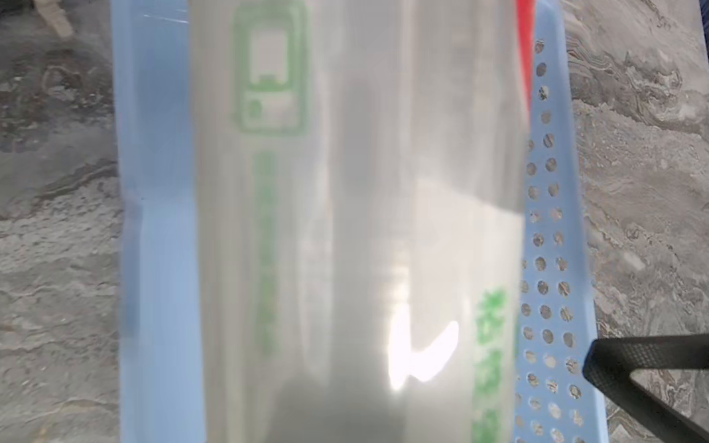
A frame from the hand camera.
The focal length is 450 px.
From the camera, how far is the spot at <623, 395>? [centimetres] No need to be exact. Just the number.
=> 17
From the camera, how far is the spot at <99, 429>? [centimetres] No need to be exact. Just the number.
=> 22
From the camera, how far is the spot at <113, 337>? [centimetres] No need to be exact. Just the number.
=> 22
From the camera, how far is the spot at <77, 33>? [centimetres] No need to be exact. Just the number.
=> 23
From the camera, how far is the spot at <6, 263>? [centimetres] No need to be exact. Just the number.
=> 21
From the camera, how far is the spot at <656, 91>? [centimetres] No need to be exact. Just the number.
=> 47
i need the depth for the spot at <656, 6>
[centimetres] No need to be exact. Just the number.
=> 48
